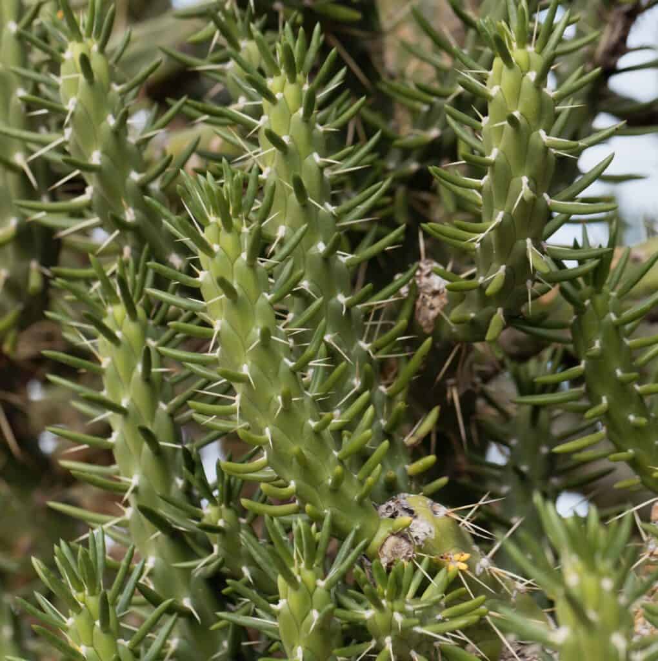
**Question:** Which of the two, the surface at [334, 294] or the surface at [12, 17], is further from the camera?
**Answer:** surface at [12, 17]

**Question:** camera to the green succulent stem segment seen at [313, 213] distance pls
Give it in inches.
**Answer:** 23.3

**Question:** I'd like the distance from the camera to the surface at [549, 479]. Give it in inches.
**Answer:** 27.1

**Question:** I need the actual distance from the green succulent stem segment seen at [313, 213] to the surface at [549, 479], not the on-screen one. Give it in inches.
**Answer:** 7.1

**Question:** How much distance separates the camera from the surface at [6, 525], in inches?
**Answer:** 32.5

